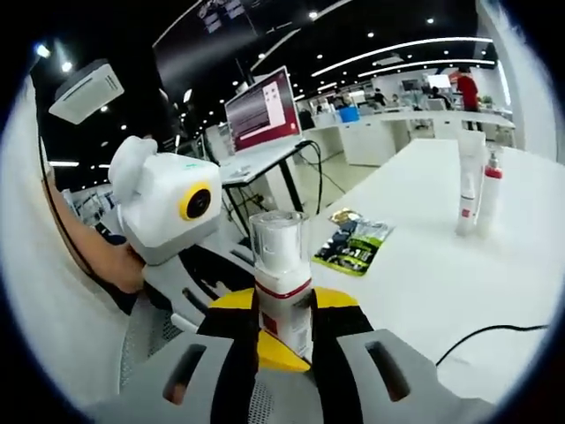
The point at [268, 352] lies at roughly 9.2 centimetres from the camera.
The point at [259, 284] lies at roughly 10.4 centimetres from the camera.
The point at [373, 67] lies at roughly 387.4 centimetres from the camera.
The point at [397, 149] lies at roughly 250.6 centimetres from the camera.
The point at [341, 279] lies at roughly 27.5 centimetres from the camera.
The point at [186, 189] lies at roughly 9.8 centimetres from the camera.
